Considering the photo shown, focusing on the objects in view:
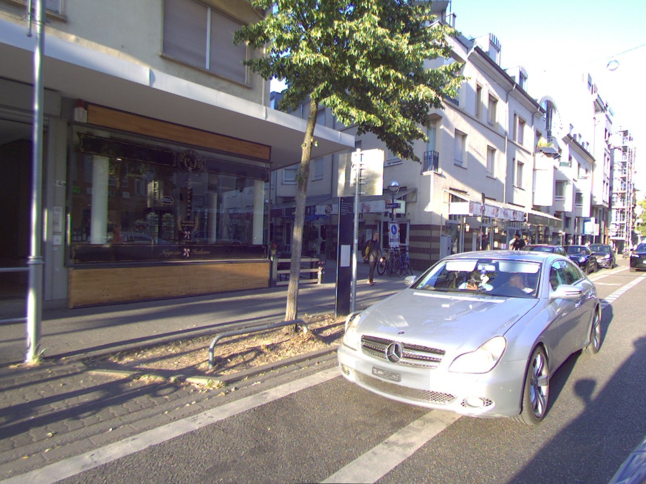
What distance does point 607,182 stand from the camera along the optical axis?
4504 cm

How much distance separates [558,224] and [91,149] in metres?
30.2

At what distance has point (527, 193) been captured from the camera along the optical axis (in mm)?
26209

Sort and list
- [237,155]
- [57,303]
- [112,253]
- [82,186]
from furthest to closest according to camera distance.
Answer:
[82,186]
[237,155]
[112,253]
[57,303]

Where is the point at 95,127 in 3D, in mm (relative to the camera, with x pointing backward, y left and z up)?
(-7558, 4217, 2047)

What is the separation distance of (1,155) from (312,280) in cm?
815

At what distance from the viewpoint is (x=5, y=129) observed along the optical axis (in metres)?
8.21

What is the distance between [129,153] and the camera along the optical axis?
7950 millimetres

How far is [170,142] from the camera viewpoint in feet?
28.2

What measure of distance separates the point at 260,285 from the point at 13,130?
237 inches

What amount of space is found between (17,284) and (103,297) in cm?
277

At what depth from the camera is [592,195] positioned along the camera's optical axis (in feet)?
125

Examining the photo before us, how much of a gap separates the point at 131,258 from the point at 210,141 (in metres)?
3.05

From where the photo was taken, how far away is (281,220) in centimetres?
3017

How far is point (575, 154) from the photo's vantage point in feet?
120

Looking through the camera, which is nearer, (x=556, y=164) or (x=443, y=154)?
(x=443, y=154)

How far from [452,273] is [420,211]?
40.9 ft

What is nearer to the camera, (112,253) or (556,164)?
(112,253)

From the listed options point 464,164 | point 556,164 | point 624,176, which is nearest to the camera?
point 464,164

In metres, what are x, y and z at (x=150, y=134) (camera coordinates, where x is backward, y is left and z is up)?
(-8.27, 3.50, 2.11)

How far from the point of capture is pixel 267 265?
10.5m

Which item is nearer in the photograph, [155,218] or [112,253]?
[112,253]

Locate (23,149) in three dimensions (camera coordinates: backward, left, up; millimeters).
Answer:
(-8955, 6528, 1940)
